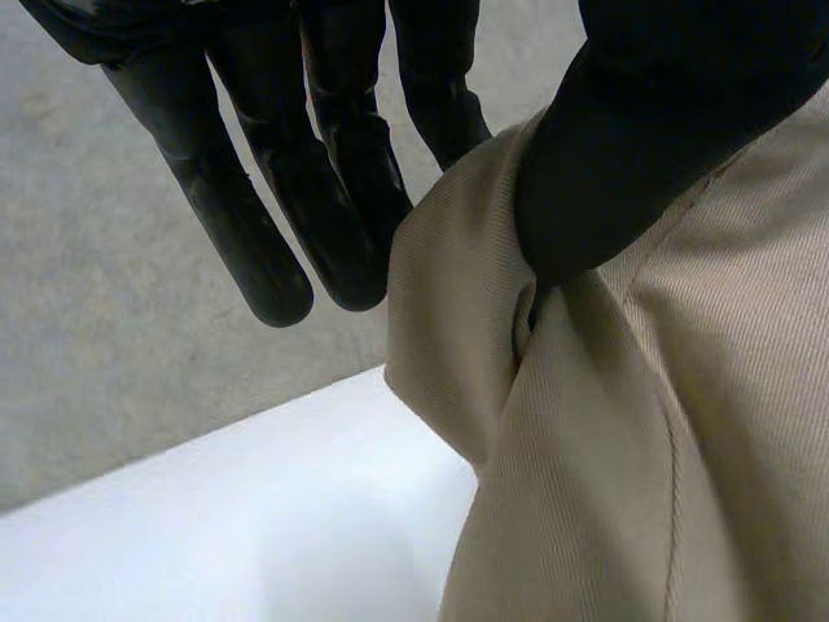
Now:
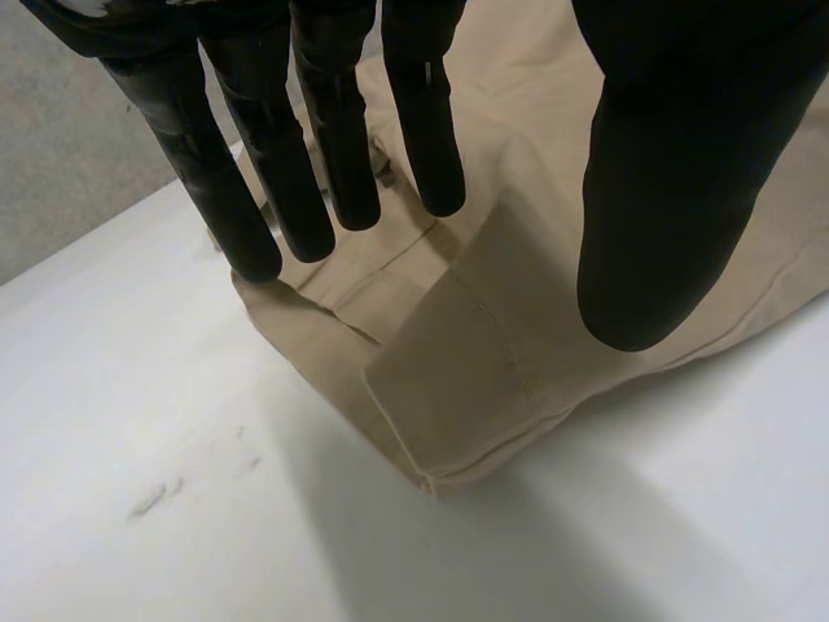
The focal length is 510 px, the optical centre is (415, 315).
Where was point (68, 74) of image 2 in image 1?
[146, 325]
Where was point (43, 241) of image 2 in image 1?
[62, 474]
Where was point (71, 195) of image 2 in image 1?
[108, 432]
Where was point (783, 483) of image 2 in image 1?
out of view
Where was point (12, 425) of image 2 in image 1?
out of view
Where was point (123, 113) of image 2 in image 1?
[186, 363]
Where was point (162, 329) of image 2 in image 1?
out of view
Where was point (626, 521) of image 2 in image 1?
out of view
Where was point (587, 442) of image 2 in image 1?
out of view
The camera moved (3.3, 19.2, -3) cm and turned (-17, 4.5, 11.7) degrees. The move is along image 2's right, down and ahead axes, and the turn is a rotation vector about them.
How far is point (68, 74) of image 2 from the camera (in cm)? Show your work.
Match in image 1: (146, 325)
Lens distortion: small
Without the rotation = (146, 325) rotated by (17, -4.5, -11.7) degrees = (78, 232)
Parallax in y = 232 − 74 = 158 px
Pixels from centre = 232 − 315 = -83 px
Depth = (focal length × move down − pixels from centre × move ahead) ÷ parallax = (510 × 19.2 − (-83) × (-3)) ÷ 158 = (9792 − 249) ÷ 158 = 9543 ÷ 158 = 60.4 cm
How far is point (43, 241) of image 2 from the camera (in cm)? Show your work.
Match in image 1: (62, 474)
Lens distortion: small
Without the rotation = (62, 474) rotated by (17, -4.5, -11.7) degrees = (51, 393)
Parallax in y = 393 − 241 = 152 px
Pixels from centre = 393 − 315 = 78 px
Depth = (focal length × move down − pixels from centre × move ahead) ÷ parallax = (510 × 19.2 − 78 × (-3)) ÷ 152 = (9792 − (-234)) ÷ 152 = 10026 ÷ 152 = 66.0 cm
